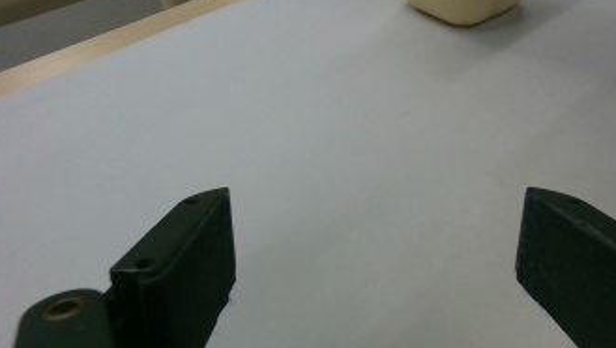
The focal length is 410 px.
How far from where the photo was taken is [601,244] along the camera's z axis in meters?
0.07

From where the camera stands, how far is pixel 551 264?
0.08 m

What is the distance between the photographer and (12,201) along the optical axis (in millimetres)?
249

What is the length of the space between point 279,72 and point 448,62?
12.5 centimetres

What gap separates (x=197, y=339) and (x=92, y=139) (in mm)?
242

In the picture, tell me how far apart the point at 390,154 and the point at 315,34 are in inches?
6.24

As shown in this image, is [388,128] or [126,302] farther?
[388,128]

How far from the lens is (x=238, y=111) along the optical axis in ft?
0.92

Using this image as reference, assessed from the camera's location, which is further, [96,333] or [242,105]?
[242,105]

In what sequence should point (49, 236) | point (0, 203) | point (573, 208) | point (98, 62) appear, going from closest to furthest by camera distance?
point (573, 208) → point (49, 236) → point (0, 203) → point (98, 62)

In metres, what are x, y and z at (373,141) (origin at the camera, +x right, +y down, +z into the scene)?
(0.040, -0.020, 0.243)

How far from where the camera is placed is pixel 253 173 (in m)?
0.24

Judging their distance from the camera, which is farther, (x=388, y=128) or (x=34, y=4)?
(x=34, y=4)

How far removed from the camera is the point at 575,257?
0.250ft

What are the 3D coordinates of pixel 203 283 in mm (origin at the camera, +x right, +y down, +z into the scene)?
(-21, 22, 82)

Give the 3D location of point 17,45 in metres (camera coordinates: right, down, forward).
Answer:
(-1.287, -0.571, 1.932)

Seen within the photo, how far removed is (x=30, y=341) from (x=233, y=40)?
326 mm

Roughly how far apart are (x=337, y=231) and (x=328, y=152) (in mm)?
57

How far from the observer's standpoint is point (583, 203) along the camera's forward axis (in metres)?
0.08

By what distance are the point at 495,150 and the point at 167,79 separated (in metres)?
0.24

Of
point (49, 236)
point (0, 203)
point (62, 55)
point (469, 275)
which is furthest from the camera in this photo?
point (62, 55)

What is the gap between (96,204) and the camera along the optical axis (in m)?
0.24

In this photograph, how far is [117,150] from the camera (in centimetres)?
27.0
